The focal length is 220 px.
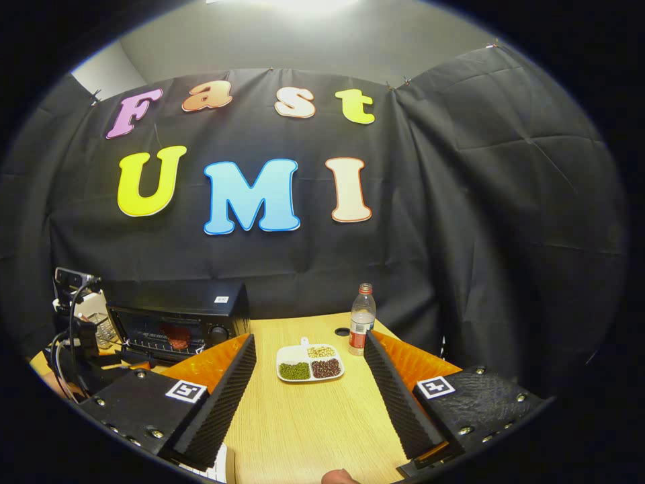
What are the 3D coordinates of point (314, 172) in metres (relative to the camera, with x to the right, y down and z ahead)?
(-0.028, -0.298, 0.778)

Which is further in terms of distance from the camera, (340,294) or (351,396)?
(340,294)

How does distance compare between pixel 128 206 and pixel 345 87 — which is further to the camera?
pixel 345 87

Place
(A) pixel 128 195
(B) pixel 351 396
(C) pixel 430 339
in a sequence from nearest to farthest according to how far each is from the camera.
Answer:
(B) pixel 351 396 → (A) pixel 128 195 → (C) pixel 430 339

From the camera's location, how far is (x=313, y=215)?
0.773 m

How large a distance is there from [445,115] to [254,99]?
0.832m

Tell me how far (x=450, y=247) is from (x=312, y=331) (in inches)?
23.53

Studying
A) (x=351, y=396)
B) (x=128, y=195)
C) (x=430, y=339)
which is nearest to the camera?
(x=351, y=396)

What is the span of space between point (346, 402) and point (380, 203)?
763mm

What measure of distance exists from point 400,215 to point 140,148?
1.148 meters

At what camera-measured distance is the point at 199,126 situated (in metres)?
0.654

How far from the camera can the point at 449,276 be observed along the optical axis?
2.365 feet

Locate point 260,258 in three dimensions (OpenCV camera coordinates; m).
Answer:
(-0.214, 0.064, 0.721)

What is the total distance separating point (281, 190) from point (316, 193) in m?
0.129

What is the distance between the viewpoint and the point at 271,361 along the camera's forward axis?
434 mm

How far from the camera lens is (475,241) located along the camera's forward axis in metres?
0.659

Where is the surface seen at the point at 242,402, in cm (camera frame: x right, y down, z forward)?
(-14.2, 34.2, 27.7)

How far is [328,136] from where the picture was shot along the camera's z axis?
79.8cm

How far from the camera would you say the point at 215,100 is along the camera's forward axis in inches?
26.26

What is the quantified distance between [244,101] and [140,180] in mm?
576

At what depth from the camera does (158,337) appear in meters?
0.379

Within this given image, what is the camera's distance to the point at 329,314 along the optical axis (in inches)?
28.44

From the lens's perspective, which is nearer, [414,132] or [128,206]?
[128,206]
